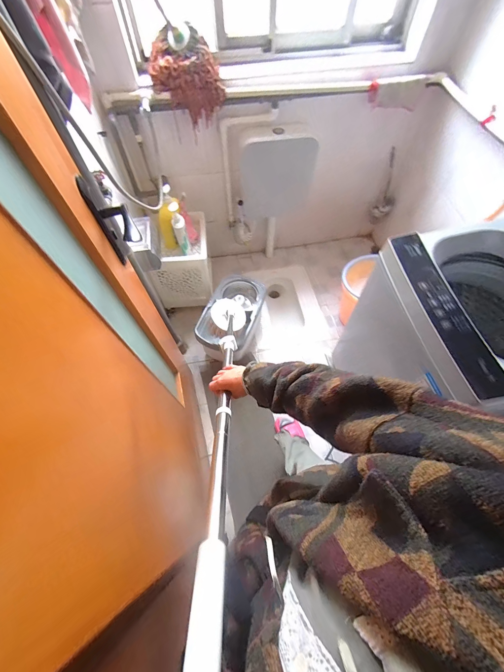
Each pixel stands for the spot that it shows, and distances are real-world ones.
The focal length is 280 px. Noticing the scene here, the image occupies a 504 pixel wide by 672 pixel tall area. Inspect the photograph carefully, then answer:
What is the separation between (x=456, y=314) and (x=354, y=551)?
0.69 m

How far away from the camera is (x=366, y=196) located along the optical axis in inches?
69.93

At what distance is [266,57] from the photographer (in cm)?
118.2

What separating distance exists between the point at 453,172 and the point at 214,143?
1142mm

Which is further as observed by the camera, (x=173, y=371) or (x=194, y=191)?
(x=194, y=191)

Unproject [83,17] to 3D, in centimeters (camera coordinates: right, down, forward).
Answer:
(-57.3, -108.5, 95.4)

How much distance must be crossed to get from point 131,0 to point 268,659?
168.1 cm

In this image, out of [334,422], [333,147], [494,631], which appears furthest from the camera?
[333,147]

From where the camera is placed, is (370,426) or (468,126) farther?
(468,126)

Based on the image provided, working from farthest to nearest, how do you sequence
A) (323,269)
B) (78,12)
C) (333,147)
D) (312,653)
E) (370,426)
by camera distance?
(323,269) → (333,147) → (78,12) → (370,426) → (312,653)

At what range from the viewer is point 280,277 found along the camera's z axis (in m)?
1.99

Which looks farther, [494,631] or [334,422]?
[334,422]

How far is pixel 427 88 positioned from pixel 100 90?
55.04 inches

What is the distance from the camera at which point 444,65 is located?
1.24 metres

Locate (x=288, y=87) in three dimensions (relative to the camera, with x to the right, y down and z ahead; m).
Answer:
(0.158, -1.085, 1.226)

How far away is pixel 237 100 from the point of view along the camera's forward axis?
3.936 feet

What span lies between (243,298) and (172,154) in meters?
0.78

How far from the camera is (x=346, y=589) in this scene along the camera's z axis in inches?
7.16

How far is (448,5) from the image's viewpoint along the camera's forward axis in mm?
1031

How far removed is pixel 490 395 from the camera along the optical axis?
604 millimetres

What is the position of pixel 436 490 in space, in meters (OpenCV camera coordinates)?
(0.121, 0.101, 0.184)

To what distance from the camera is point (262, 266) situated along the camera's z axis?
2.07 m

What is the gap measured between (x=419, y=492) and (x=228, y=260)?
1.95m
